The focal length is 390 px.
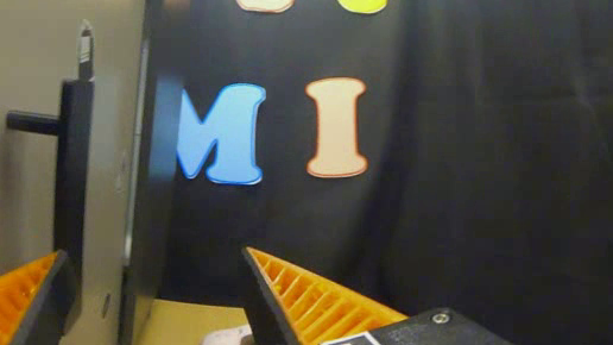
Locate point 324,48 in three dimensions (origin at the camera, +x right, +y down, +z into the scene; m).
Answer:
(0.069, -0.402, 1.068)

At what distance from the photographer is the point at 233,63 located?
99.7cm

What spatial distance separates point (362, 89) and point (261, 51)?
32.2 centimetres

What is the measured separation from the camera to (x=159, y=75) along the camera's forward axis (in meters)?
0.410

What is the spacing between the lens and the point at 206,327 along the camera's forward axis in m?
0.775

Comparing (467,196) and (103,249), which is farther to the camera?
(467,196)

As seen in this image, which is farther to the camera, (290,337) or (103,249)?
(103,249)

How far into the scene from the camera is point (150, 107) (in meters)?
0.406

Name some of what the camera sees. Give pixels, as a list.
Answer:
- dark vertical handle [73,171]

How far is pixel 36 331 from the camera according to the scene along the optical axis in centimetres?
8.4

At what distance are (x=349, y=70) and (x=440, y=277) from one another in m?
0.691

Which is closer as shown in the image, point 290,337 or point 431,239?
point 290,337

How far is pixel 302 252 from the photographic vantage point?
1.016 metres

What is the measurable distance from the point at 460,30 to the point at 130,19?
0.947 m

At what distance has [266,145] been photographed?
3.264 ft

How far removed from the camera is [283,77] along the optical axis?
1.026m

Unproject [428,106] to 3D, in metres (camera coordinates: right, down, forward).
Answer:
(0.364, -0.187, 1.053)

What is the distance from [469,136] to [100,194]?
2.811 feet
